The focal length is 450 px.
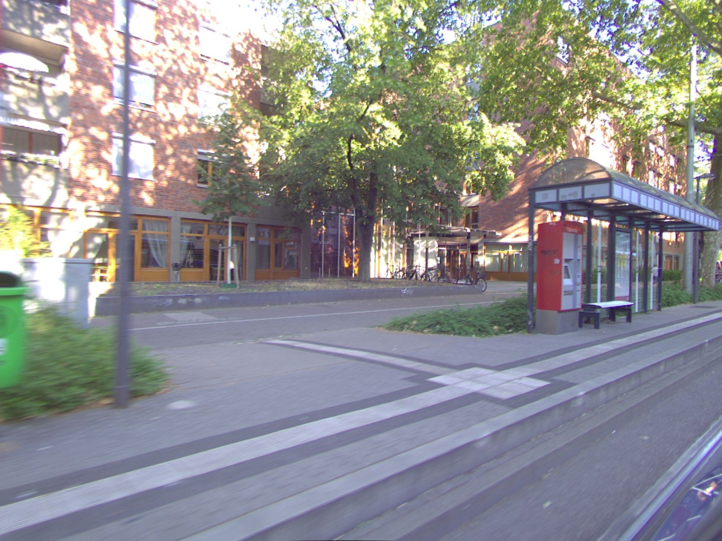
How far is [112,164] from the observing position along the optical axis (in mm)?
18941

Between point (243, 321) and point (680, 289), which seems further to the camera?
point (680, 289)

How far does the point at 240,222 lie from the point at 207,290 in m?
10.5

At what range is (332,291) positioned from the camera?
49.4ft

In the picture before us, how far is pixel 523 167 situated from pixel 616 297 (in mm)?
27764

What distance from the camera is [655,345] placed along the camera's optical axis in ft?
21.7

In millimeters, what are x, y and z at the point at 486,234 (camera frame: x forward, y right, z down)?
(34266, 9520, -2650)

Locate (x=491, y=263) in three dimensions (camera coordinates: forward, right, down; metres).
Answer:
(39.93, 11.46, -0.56)

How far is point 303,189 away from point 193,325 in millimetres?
10992

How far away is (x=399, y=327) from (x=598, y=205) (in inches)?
171

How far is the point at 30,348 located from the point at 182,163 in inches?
717

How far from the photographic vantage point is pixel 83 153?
59.4 feet

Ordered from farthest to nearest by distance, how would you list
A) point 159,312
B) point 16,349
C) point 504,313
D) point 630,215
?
point 630,215, point 159,312, point 504,313, point 16,349

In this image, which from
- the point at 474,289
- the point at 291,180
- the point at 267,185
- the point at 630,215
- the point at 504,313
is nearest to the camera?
the point at 504,313

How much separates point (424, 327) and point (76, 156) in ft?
55.2

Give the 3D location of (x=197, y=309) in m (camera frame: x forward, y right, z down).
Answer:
(11.46, -4.22, 0.97)

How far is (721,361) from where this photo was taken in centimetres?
710

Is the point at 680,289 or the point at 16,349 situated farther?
the point at 680,289

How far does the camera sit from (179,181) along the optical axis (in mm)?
20810

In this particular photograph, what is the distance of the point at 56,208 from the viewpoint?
17.7 metres

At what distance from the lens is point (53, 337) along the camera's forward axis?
4.92 meters

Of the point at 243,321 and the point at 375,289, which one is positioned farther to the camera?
the point at 375,289

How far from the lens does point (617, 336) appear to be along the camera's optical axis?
7.36m
